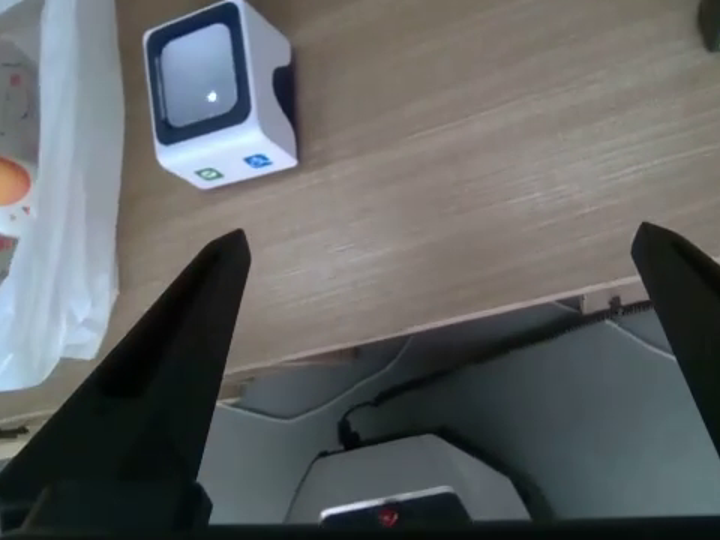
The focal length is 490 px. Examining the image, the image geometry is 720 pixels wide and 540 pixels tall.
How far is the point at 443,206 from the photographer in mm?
334

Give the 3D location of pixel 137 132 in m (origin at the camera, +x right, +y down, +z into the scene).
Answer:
(-0.202, -0.126, 0.463)

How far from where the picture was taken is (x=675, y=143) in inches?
11.04

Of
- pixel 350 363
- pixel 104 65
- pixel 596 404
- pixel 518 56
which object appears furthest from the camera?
pixel 350 363

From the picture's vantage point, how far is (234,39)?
346 mm

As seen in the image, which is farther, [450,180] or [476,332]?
[476,332]

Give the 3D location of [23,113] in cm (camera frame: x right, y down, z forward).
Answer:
(-31.0, -14.6, 47.7)

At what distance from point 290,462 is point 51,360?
843mm

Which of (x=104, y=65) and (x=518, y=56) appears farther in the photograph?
(x=104, y=65)

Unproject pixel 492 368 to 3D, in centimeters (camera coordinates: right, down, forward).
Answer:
(27.4, 20.1, 98.6)

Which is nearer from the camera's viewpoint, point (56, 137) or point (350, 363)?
point (56, 137)

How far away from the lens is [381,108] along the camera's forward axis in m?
0.365

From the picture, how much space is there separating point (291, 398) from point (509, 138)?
951 millimetres

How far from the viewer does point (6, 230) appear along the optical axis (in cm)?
39.8

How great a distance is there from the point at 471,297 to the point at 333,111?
181mm

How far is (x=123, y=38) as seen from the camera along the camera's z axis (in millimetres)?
494

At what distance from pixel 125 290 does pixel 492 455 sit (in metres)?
0.792

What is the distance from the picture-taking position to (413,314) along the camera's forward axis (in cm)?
33.1

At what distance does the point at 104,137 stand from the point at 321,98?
0.576 feet

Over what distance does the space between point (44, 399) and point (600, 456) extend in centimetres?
89.1

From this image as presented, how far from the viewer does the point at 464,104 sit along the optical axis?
339 mm

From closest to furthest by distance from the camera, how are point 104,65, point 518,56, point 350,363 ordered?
point 518,56 → point 104,65 → point 350,363

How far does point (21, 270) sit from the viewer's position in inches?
13.85
